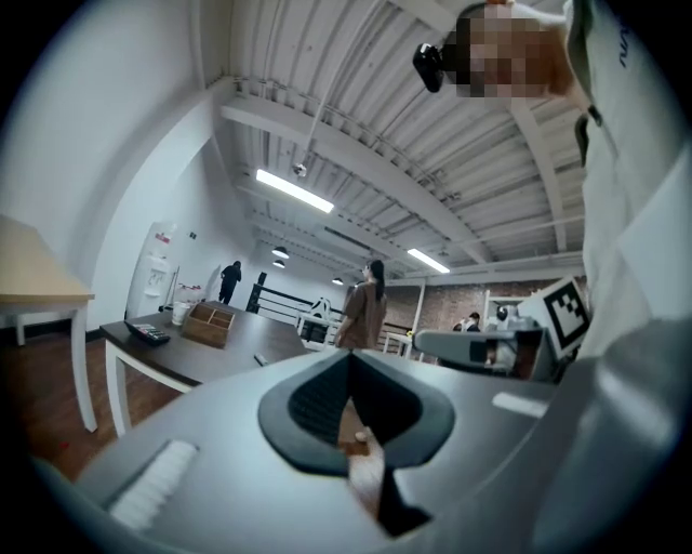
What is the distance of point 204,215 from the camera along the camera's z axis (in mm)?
2028

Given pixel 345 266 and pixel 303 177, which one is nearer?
pixel 303 177

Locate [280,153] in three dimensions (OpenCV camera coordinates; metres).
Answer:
(-0.907, -1.717, 1.907)

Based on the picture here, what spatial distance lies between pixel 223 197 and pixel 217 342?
2.930 metres

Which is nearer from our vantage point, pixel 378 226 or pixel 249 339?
pixel 249 339

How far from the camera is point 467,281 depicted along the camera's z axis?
10.065 feet

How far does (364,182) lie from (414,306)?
10.485ft

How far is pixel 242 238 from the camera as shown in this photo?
151.78 inches

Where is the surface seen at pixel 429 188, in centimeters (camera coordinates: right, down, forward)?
(110.2, -111.6, 184.3)

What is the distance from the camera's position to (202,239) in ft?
7.280

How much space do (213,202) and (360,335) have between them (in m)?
2.928

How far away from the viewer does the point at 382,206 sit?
2.485 metres

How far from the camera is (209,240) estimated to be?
2.429 meters

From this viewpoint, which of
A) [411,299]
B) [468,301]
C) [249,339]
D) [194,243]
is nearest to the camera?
[249,339]

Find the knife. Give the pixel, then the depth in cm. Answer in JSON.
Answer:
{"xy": [260, 360], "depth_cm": 52.0}

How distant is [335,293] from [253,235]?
114.49 inches

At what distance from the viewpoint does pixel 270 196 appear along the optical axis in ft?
8.808

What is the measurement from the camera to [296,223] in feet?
12.761
